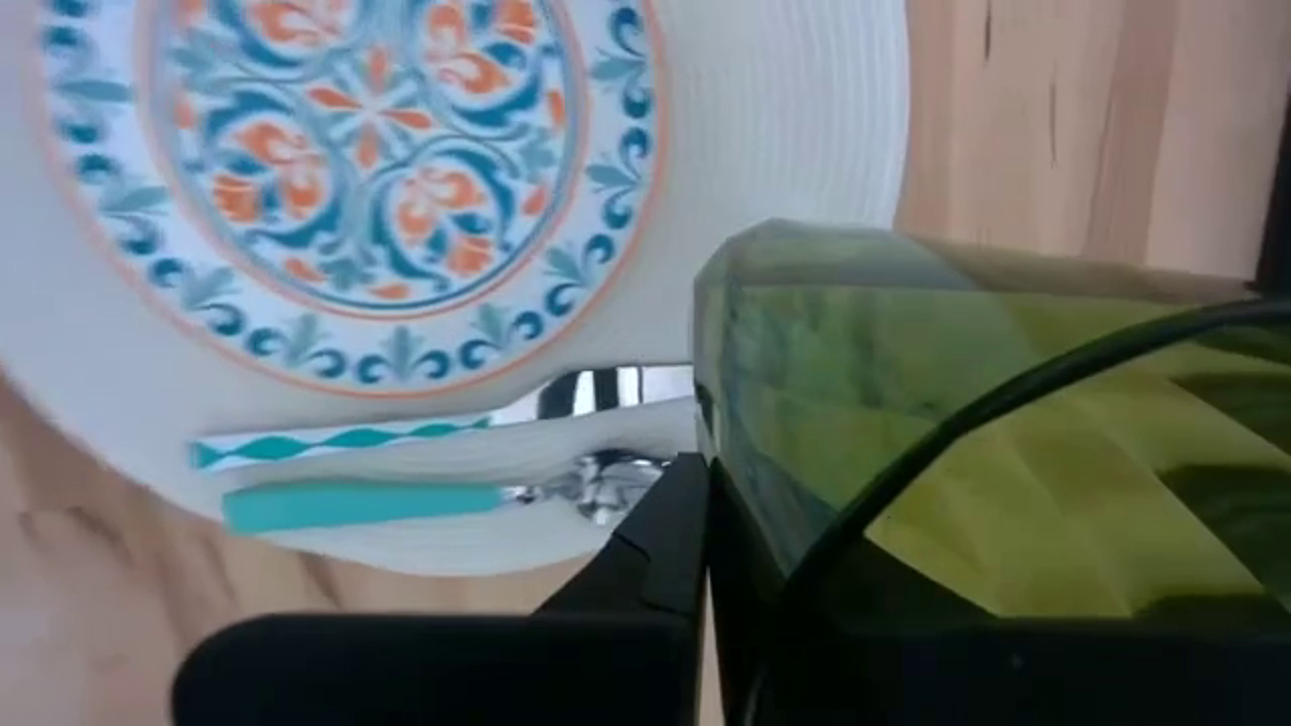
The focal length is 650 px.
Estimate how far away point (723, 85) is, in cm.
23.9
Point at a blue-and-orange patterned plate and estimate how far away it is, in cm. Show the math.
Pixel: (360, 164)
Edges: (75, 197), (648, 197)
Size in the image = 648 - 75 = 573 px
Actual size ≈ 19.5 cm
Distance = focal length × actual size / size in the image = 650 × 19.5 / 573 = 22.1 cm
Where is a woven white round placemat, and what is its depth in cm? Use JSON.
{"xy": [787, 91], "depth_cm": 24.1}
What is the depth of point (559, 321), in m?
0.241
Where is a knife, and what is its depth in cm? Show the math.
Pixel: (616, 386)
Edges: (189, 459), (690, 374)
Size in the image = √((690 - 189)² + (459 - 374)²) = 508 px
Actual size ≈ 20.2 cm
Distance = focal length × actual size / size in the image = 650 × 20.2 / 508 = 25.8 cm
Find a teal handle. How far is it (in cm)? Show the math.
Pixel: (311, 503)
Edges: (224, 512), (495, 487)
Size in the image = √((495 - 224)² + (512 - 487)²) = 272 px
Actual size ≈ 10.7 cm
Distance = focal length × actual size / size in the image = 650 × 10.7 / 272 = 25.6 cm
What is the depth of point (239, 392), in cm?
25.6
